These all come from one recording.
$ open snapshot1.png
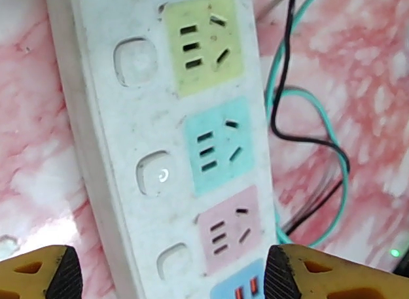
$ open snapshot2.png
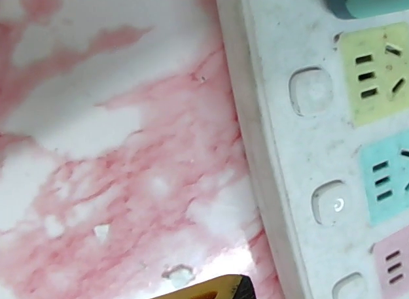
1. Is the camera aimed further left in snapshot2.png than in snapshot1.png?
yes
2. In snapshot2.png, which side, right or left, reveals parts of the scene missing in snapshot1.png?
left
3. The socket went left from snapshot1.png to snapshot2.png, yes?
no
